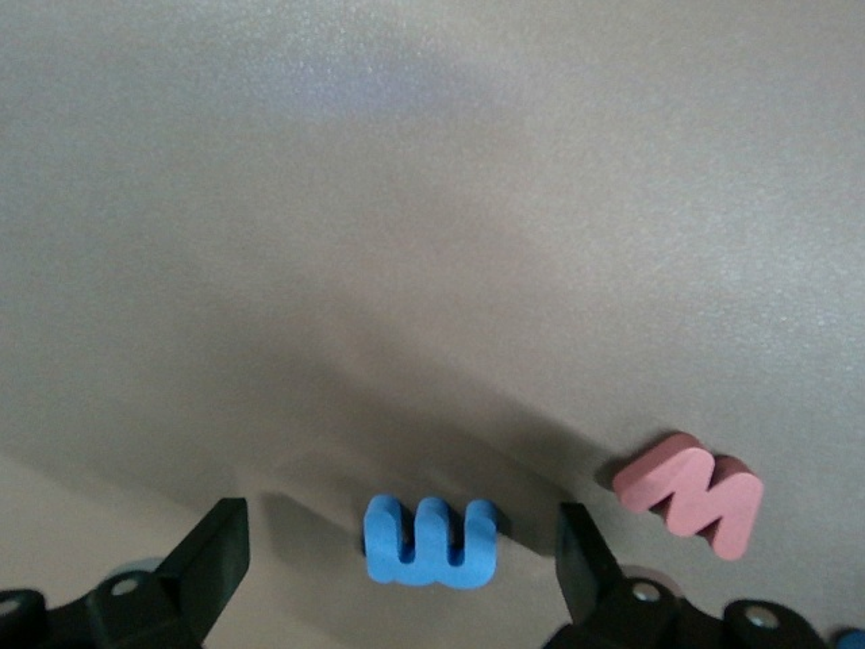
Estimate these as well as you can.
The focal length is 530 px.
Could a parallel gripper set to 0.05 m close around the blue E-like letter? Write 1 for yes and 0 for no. 1
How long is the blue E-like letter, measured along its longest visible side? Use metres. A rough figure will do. 0.04
